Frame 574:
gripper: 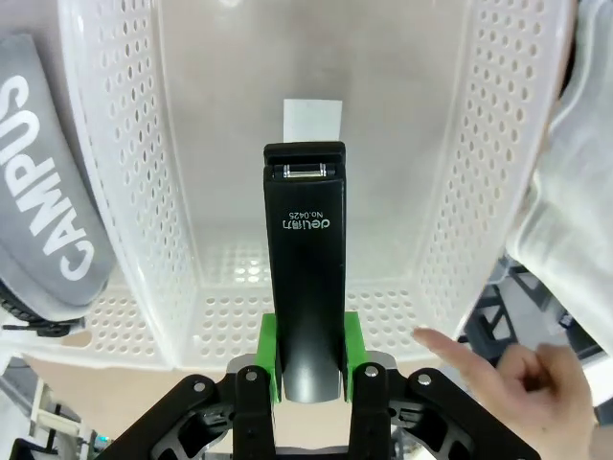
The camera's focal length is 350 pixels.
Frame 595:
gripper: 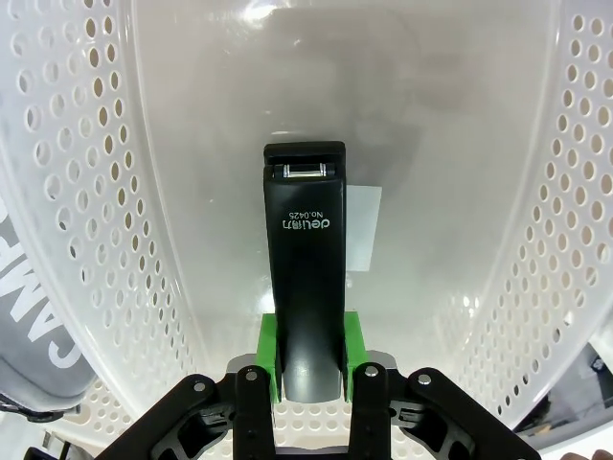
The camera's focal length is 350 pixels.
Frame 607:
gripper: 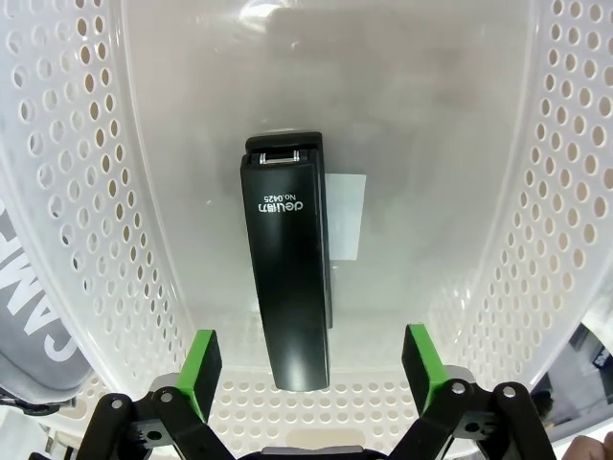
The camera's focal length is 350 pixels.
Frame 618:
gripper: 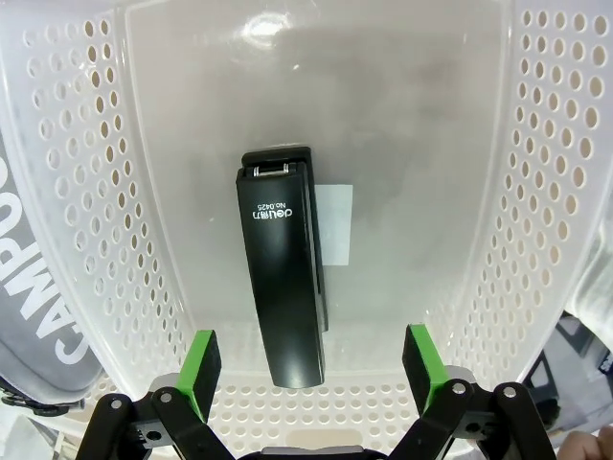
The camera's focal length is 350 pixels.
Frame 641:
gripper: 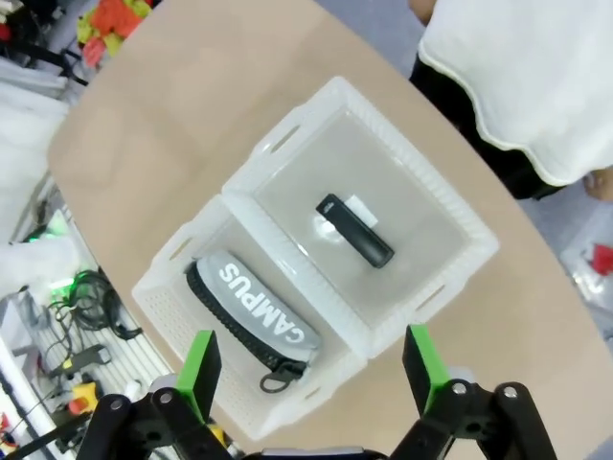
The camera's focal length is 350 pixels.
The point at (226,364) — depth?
51.3 cm or so.
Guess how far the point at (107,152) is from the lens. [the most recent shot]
It's 55.5 cm away.
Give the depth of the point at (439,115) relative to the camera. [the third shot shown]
The depth is 13.8 cm.
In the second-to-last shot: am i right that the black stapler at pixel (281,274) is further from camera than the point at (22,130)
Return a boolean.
True
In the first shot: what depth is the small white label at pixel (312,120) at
Maybe 20.3 cm.
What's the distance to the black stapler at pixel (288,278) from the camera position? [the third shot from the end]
Estimated at 14.3 cm.
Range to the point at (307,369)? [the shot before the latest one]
I'd say 18.0 cm.
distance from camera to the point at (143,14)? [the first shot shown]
Estimated at 14.3 cm.
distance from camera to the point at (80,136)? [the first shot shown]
About 12.5 cm.
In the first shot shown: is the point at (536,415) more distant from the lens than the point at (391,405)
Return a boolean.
True
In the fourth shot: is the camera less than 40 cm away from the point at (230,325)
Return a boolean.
True
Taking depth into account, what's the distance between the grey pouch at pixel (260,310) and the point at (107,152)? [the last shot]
The distance is about 41.0 cm.
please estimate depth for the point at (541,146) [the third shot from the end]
Looks like 13.0 cm.
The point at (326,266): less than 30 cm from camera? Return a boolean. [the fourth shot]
True
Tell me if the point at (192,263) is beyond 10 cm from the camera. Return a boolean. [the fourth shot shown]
True
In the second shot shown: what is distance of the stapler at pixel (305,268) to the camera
The depth is 11.6 cm.
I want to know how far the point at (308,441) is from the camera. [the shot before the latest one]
Somewhere near 21.4 cm.
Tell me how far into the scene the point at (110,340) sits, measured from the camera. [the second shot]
Looks like 13.1 cm.
